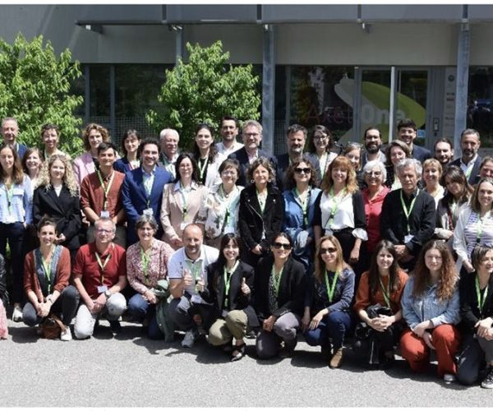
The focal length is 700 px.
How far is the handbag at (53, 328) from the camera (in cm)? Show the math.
Edge pixels: (51, 314), (51, 339)
True span ≈ 25.9 cm
Span in pixels = 339 − 314 = 25 px
Depth = focal length × true span ÷ span in pixels = 700 × 25.9 ÷ 25 = 725.2 cm
